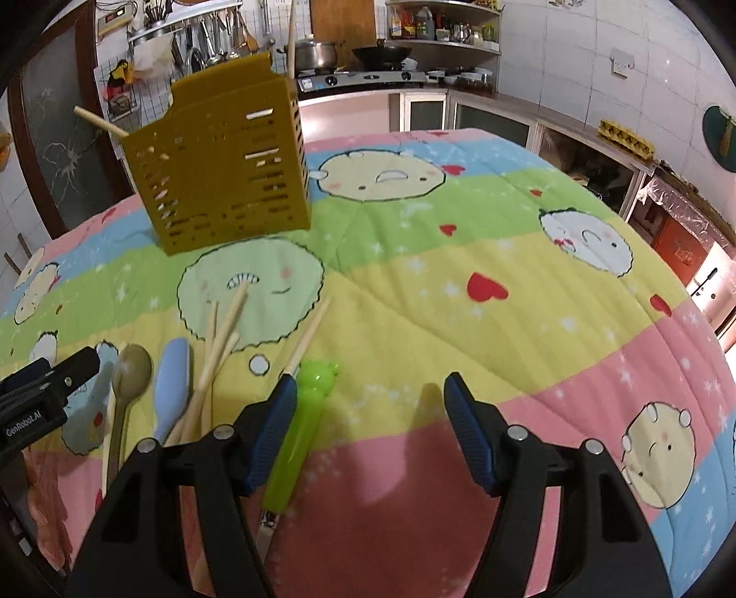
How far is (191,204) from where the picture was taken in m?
0.20

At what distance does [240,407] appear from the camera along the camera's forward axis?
0.13m

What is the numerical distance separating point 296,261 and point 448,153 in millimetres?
262

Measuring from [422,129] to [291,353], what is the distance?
4.948ft

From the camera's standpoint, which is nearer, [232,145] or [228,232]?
[232,145]

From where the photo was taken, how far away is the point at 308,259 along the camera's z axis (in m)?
0.20

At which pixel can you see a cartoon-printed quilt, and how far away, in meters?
[460,285], 0.175 meters

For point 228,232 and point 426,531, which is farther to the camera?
point 228,232

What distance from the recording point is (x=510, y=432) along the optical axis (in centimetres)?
7.3

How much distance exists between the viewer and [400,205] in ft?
0.79

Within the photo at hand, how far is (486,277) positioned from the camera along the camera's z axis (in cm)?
17.7

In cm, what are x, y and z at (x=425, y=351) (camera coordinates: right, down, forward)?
(3.0, 2.6, 14.9)

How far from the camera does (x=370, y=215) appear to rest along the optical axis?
23.5cm

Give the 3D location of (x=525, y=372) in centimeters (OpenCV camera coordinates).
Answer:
(8.5, 3.8, 13.4)

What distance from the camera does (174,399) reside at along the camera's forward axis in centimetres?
12.4

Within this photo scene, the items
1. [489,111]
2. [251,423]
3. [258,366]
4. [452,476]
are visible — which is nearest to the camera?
[251,423]

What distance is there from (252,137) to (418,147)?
9.75 inches

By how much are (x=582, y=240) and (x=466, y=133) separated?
0.30m
